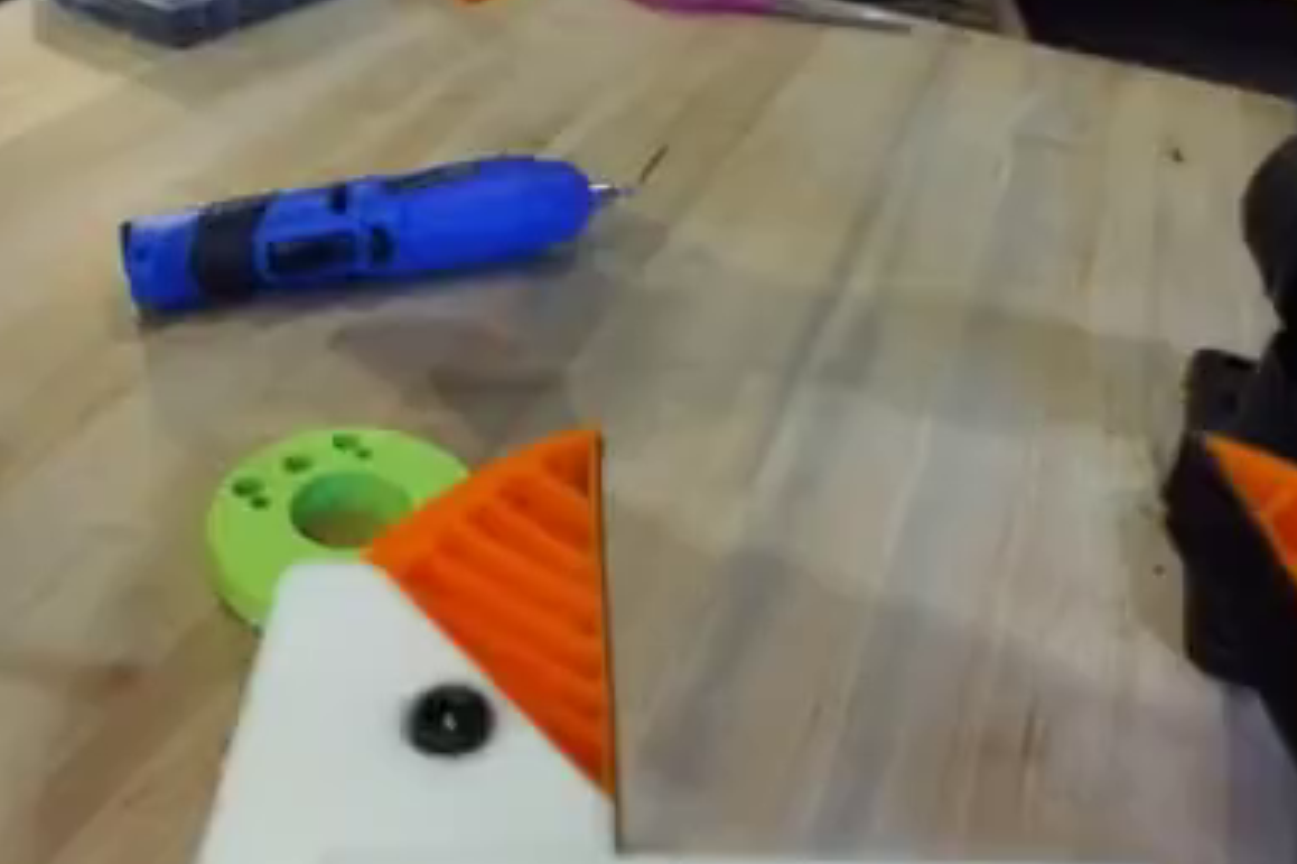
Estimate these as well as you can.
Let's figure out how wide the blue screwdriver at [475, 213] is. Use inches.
approx. 1.7 in
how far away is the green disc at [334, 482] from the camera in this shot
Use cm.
approx. 40.6 cm
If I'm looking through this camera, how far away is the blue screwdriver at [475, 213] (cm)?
approx. 52.5 cm
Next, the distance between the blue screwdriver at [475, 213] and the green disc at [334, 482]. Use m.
approx. 0.166 m
